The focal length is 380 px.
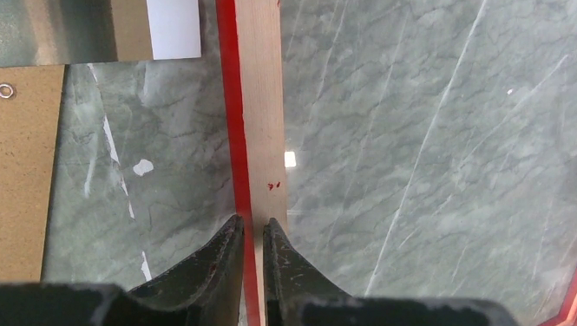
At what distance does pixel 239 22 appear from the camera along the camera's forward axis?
12.9cm

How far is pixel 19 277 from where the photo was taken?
12.8cm

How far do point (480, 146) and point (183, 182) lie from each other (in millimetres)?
173

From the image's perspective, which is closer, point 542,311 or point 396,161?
point 396,161

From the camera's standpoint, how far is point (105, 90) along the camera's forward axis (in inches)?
4.91

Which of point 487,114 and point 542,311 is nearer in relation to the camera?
point 487,114

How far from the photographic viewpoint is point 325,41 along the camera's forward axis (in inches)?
6.15

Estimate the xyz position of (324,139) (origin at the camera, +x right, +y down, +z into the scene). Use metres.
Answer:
(0.016, -0.011, 0.173)

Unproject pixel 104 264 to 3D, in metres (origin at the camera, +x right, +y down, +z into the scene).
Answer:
(-0.074, 0.041, 0.145)

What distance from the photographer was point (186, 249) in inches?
6.28

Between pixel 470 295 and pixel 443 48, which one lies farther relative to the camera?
pixel 470 295

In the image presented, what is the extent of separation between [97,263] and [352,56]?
0.136 m

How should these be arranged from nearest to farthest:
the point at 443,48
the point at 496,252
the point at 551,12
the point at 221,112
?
the point at 221,112, the point at 443,48, the point at 551,12, the point at 496,252

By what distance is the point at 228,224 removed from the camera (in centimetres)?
13.2

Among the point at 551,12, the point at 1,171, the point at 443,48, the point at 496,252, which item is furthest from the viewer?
the point at 496,252

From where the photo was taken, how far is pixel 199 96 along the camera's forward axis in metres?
0.140

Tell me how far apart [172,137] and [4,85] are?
2.13 inches

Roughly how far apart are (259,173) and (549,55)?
190mm

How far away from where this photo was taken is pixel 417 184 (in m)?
0.212

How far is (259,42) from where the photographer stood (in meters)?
0.134

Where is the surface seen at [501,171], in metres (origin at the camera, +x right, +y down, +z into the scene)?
(0.135, 0.005, 0.244)

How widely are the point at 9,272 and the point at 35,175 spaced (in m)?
0.039

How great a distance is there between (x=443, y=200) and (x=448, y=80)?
7.3 centimetres
